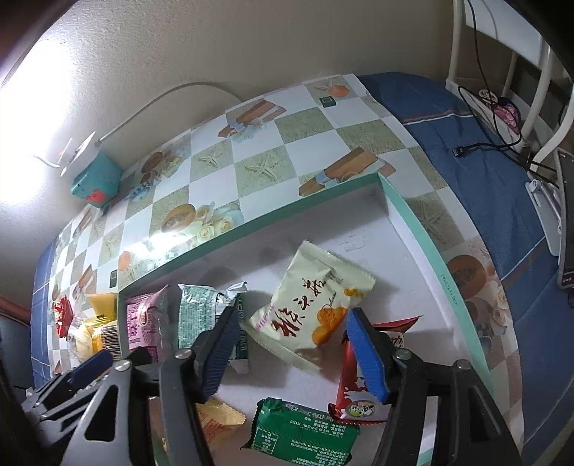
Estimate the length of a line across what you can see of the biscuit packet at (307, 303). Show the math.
Actual span ≈ 8.7 cm
Edge pixels: (275, 354), (338, 257)
Span in the image = √((338 − 275)² + (354 − 257)²) = 116 px
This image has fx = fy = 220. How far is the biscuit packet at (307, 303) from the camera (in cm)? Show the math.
Distance = focal length × actual span / span in the image = 220 × 8.7 / 116 = 16.5 cm
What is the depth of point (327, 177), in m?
0.215
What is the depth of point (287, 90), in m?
0.283
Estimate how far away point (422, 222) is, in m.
0.180
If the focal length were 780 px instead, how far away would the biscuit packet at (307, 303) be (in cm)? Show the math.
Distance = focal length × actual span / span in the image = 780 × 8.7 / 116 = 58.5 cm
